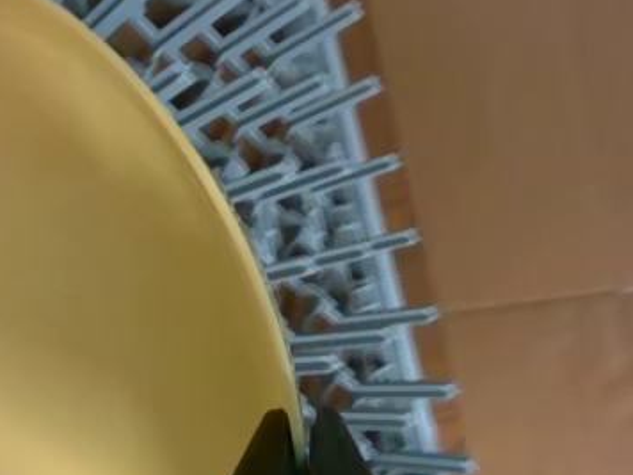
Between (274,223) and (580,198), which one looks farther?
(580,198)

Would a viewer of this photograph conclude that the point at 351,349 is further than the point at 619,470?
No

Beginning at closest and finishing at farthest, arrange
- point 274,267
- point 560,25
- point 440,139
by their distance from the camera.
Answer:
1. point 274,267
2. point 560,25
3. point 440,139

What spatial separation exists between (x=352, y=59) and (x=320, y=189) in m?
0.184

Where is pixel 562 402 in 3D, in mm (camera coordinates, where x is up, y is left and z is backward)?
(-143, -213, -505)

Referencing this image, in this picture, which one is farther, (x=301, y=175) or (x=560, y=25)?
(x=560, y=25)

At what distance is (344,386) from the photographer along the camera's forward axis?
1.333 feet

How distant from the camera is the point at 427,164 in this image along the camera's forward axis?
0.548 meters

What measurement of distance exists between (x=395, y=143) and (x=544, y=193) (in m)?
0.146

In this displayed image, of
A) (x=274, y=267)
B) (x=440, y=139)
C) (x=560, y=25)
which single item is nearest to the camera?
(x=274, y=267)

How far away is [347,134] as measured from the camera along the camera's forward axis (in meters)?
0.442

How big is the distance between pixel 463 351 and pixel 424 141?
200 mm

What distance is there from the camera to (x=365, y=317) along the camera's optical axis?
0.414 m

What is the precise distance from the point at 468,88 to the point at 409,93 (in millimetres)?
57

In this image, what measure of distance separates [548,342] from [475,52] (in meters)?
0.259

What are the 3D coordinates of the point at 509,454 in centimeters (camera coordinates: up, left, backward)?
(-20.0, -17.7, -53.5)

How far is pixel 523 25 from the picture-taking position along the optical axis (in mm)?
486

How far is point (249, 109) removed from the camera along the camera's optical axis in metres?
0.397

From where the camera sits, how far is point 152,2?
0.347 m

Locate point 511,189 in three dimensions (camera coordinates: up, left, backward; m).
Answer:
(0.041, -0.167, -0.505)

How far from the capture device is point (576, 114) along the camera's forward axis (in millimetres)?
468

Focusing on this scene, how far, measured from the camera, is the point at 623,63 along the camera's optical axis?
1.460 feet

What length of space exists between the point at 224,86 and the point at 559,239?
0.302 meters
